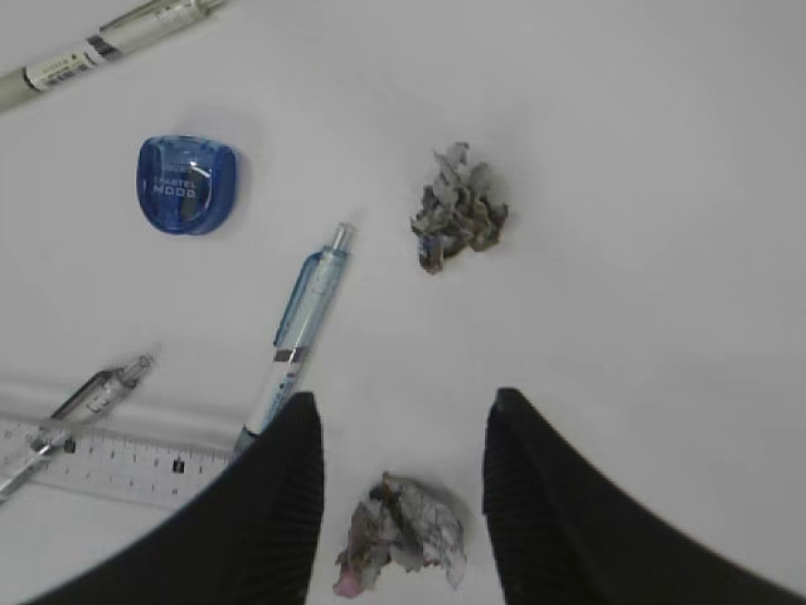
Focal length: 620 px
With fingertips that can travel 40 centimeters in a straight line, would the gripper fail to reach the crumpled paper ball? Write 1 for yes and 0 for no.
0
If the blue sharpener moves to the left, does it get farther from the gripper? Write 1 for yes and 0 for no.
1
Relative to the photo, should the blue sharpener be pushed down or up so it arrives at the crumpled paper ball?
down
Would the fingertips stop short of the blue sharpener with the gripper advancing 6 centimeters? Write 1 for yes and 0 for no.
1
